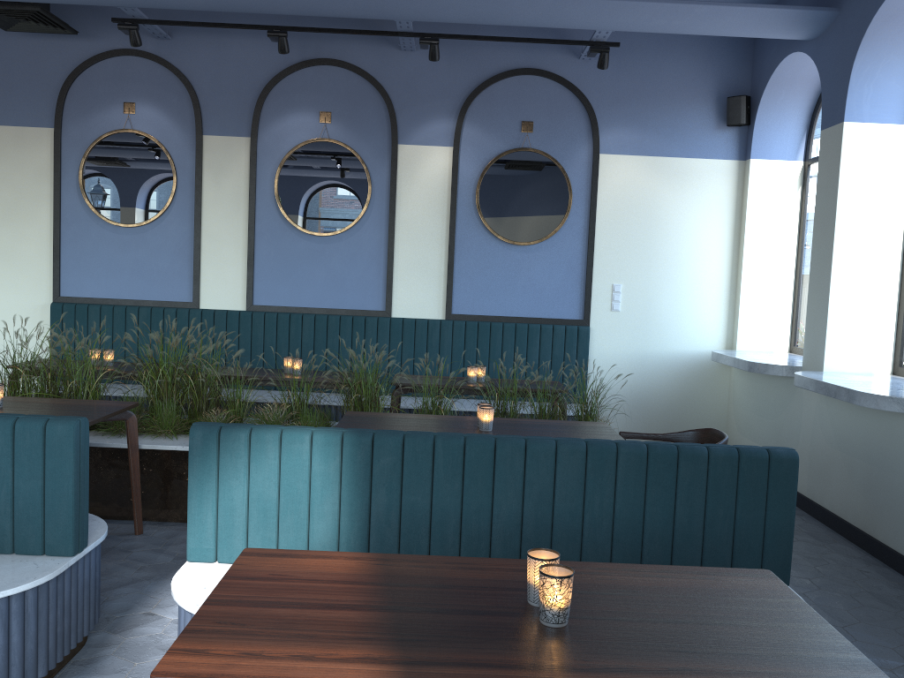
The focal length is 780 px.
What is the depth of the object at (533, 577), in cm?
186.3
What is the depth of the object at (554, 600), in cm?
175.9
